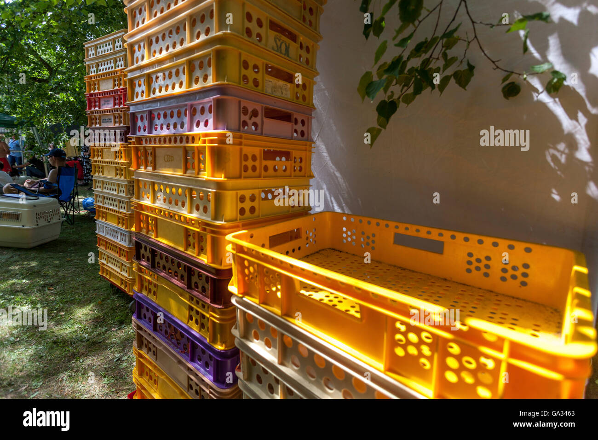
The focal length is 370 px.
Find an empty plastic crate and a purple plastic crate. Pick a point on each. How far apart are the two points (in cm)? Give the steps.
Empty plastic crate: pixel (304, 361), depth ~ 81.1 cm
Purple plastic crate: pixel (187, 343), depth ~ 117.0 cm
Offset across the image ~ 36.9 cm
Depth offset = 117.0 - 81.1 = 35.9 cm
Distance = sqrt(offset across the image**2 + depth offset**2) = sqrt(36.9**2 + 35.9**2) = 51.5 cm
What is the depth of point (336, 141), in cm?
155.8
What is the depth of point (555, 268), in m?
0.91
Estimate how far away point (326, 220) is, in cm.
130.4
